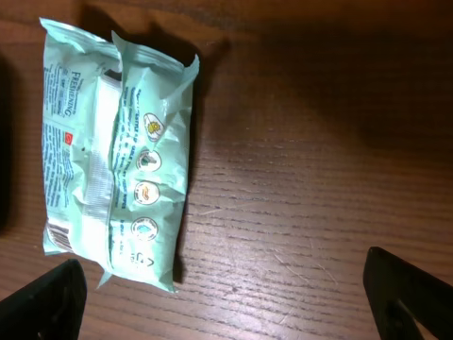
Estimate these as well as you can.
How long is it, the green glove pack at (118, 88), in inches?
=> 4.3
Quick check: width of the green glove pack at (118, 88), in inches?
=> 2.7
Let me know the depth of the green glove pack at (118, 88). I need it in inches.
=> 5.2
